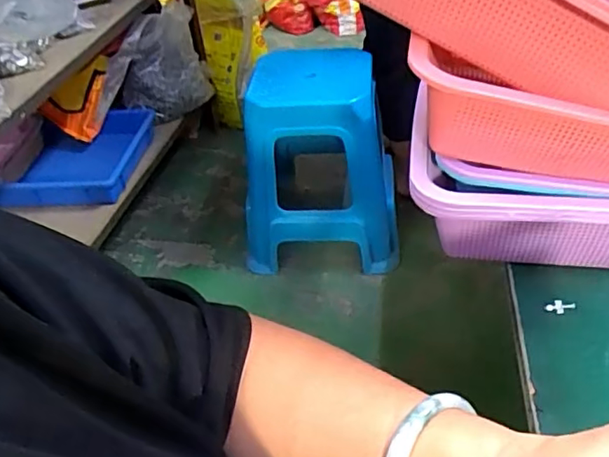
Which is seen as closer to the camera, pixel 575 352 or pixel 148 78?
pixel 575 352

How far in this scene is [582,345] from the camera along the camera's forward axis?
1.319ft

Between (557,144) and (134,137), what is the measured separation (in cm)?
144.5

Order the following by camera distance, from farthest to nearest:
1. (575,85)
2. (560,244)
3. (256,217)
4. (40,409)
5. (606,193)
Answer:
1. (256,217)
2. (560,244)
3. (606,193)
4. (575,85)
5. (40,409)

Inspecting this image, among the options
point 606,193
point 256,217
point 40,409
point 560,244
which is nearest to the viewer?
point 40,409

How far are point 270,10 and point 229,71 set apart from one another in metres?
0.736

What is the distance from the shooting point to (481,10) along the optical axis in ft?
1.140

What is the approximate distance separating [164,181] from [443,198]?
4.584 feet

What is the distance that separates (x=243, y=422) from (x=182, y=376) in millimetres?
51

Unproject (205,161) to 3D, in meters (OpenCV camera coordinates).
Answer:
(-0.326, -0.222, 1.881)

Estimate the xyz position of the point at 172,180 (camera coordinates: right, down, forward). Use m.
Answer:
(-0.393, -0.143, 1.698)

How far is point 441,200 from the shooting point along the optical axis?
1.323 feet

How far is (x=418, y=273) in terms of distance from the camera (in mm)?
1406

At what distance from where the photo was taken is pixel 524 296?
43.4 centimetres

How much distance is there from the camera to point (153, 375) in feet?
0.831

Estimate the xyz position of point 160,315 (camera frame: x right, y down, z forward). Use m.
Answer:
(-0.069, 0.041, 0.273)

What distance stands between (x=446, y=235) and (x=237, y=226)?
1250 millimetres

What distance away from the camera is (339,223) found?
1328 mm

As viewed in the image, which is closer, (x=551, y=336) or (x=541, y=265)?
(x=551, y=336)

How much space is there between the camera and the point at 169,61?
62.67 inches

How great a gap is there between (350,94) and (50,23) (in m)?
0.606

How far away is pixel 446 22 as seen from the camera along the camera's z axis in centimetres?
36.7
